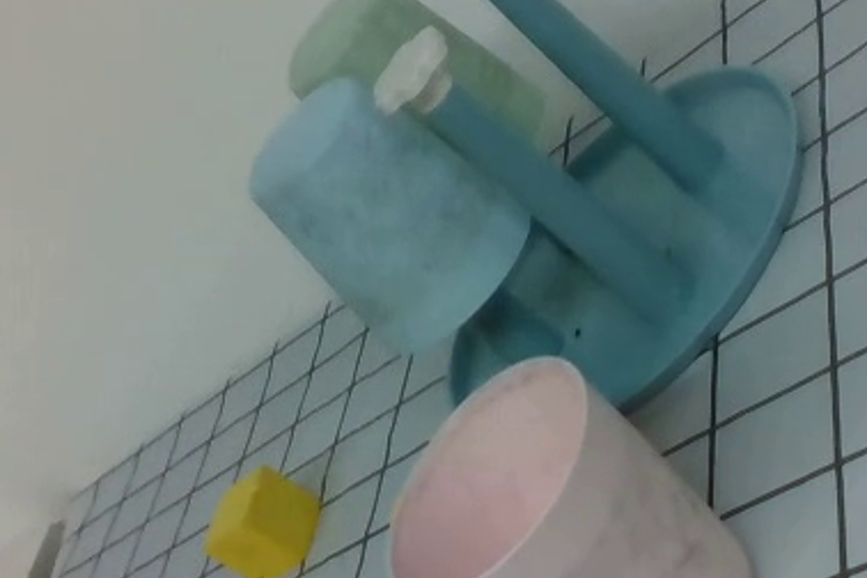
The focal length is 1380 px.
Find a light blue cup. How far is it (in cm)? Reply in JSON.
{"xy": [411, 235], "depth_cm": 50.4}
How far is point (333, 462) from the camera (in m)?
0.69
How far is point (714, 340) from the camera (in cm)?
50.7
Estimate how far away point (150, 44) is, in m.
0.72
